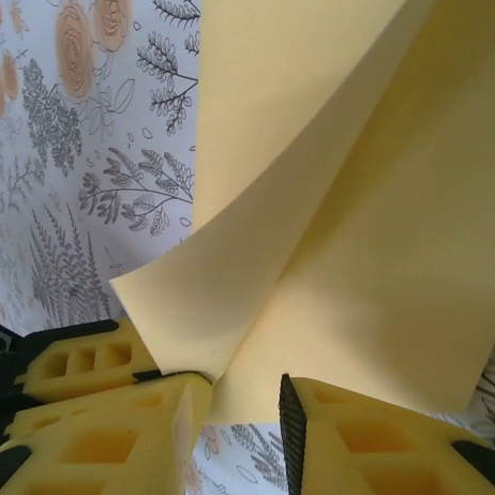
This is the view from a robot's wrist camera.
Work out how the tool tip must move in its own frame to touch the paper near (386, 308). Use inches. -> right 1.3 in, up 0.7 in, forward 0.4 in
